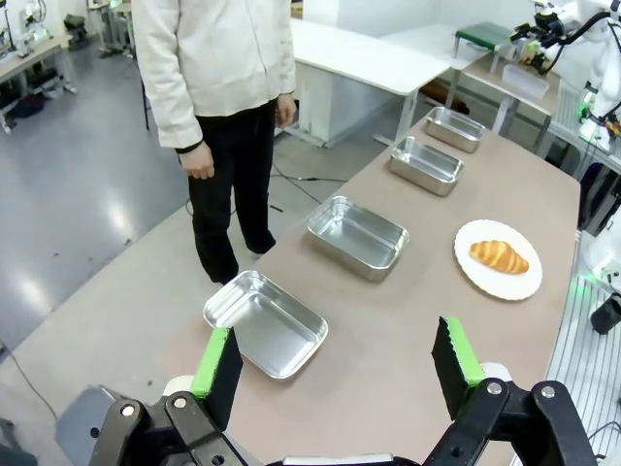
Q1. Camera distance of pixel <43, 267>? (in cm) Don't use digits.
A1. one hundred sixty-four centimetres

Q2. Say the depth of pixel <128, 157>. (in cm) Don't use digits.
A2. two hundred thirty-three centimetres

Q3. how far between pixel <43, 267> and pixel <357, 359>
(in cm) Don't use digits.
A3. one hundred ninety-seven centimetres

Q4. How far from pixel <312, 26> is pixel <360, 31>? (in cm) Don't use digits.
A4. forty-three centimetres

Q5. What depth would a depth sensor at the camera report for pixel <469, 57>? (in cm) Don't use digits.
A5. one hundred seventy-one centimetres

Q6. Check which of pixel <357, 359> and pixel <312, 26> is farther from the camera.
A6. pixel <312, 26>

